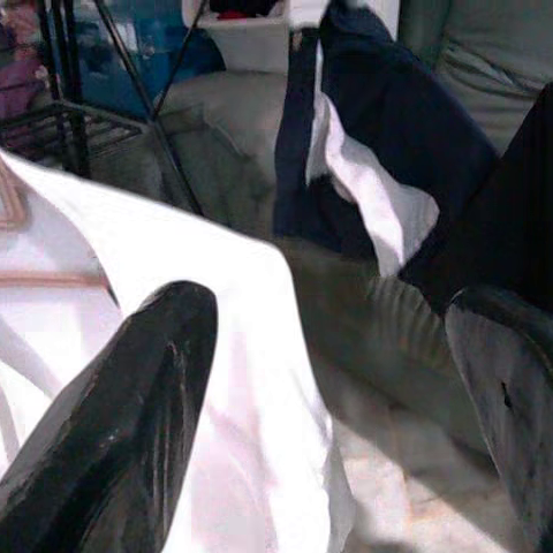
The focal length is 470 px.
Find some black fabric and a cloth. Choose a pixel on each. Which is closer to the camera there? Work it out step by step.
Black fabric: pixel (149, 386), depth ≈ 6.2 cm
Cloth: pixel (383, 158), depth ≈ 45.2 cm
Comparison: 6.2 < 45.2
Answer: black fabric
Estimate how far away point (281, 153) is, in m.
0.50
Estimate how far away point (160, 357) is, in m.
0.07
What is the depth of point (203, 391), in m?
0.09
